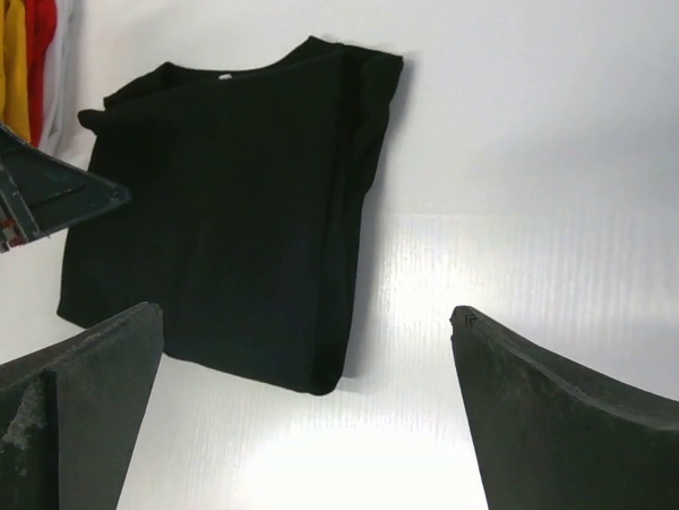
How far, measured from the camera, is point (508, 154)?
29.6cm

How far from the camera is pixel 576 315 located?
0.27 m

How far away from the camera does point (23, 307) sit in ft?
1.68

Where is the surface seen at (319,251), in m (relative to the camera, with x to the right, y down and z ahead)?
(-0.013, -0.003, 0.318)

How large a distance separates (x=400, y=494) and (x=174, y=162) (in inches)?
11.56

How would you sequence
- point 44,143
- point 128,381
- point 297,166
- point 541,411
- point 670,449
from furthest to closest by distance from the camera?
point 44,143, point 297,166, point 128,381, point 541,411, point 670,449

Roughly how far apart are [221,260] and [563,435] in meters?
0.30

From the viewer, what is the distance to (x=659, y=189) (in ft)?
0.85

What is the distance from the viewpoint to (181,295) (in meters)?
0.37

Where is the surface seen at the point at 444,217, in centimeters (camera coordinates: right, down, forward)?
(6.5, -2.4, 31.0)

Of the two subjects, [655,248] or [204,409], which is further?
[204,409]

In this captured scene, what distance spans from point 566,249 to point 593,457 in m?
0.23

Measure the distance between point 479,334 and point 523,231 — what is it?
182mm

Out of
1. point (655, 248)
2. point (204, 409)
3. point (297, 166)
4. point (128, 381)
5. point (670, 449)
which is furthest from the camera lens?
point (204, 409)

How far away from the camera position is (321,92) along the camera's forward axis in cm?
32.8

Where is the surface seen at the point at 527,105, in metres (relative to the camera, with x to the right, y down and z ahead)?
(0.111, -0.088, 0.293)

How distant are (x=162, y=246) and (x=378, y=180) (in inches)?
7.04

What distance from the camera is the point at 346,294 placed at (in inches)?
12.49

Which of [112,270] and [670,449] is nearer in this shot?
[670,449]

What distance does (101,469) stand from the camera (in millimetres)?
107

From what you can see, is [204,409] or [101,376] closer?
[101,376]

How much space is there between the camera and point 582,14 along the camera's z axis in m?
0.28

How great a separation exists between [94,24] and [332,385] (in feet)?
1.48
